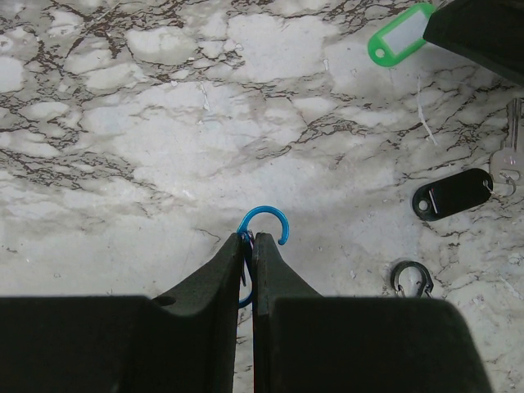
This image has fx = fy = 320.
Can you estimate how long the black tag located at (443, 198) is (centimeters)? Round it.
5 centimeters.
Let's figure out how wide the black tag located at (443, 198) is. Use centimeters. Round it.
2 centimeters.
